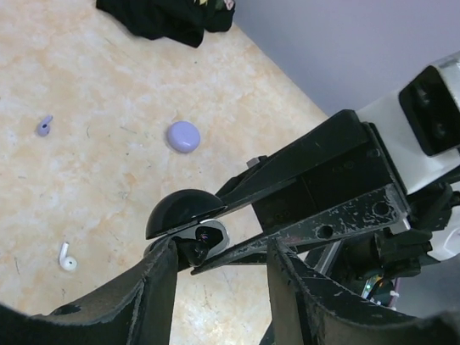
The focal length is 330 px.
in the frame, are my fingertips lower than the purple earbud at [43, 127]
yes
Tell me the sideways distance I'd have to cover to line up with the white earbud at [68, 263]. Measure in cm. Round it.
left by 17 cm
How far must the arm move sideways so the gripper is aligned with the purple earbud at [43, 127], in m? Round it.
left by 0.22 m
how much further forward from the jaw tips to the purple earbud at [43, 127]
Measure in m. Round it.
approximately 0.25 m
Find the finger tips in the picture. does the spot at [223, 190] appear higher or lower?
higher
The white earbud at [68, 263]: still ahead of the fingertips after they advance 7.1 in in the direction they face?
no
